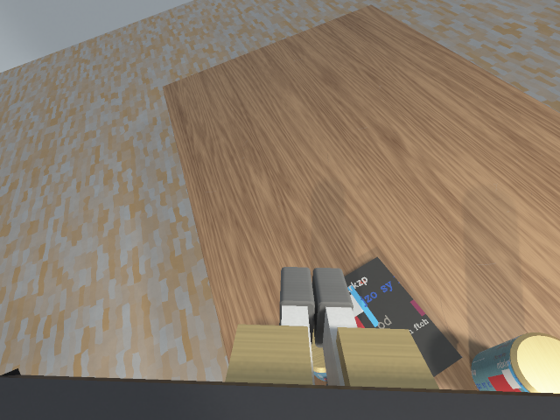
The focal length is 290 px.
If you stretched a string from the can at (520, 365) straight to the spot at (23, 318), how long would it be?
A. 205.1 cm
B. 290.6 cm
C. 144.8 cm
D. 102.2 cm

A. 205.1 cm

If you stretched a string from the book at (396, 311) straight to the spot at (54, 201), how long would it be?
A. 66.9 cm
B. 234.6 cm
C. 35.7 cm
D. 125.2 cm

B. 234.6 cm

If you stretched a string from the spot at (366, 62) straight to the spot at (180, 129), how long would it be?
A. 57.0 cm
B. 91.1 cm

A. 57.0 cm

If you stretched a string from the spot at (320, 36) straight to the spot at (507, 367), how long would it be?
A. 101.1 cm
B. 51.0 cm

A. 101.1 cm

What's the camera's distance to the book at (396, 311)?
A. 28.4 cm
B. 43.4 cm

B. 43.4 cm

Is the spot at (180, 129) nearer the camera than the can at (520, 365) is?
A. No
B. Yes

A. No

